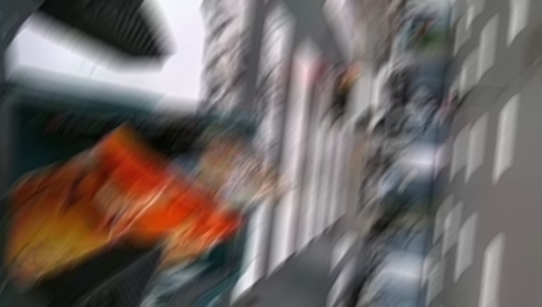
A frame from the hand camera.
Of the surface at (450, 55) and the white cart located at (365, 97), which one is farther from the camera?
surface at (450, 55)

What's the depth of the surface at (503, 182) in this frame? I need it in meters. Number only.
5.24

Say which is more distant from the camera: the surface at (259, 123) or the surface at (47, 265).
surface at (259, 123)

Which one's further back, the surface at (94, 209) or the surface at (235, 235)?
surface at (235, 235)

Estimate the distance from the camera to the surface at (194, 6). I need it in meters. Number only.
0.53

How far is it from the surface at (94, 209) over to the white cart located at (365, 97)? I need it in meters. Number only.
4.28

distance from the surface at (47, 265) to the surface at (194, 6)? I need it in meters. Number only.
0.44

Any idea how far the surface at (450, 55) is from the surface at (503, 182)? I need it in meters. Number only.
10.10

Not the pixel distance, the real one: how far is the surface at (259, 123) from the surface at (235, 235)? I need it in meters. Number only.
2.17

